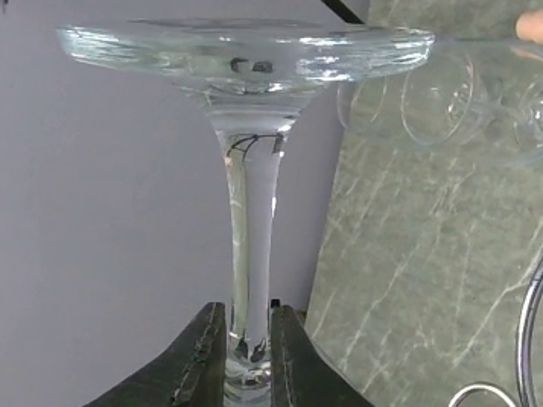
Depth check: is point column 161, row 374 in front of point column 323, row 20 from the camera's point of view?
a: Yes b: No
a
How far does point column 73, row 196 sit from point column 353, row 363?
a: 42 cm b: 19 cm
a
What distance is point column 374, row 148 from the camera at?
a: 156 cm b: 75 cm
b
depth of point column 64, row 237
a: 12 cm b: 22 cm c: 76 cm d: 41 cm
c
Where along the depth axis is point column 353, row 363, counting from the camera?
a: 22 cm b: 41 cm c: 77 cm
c
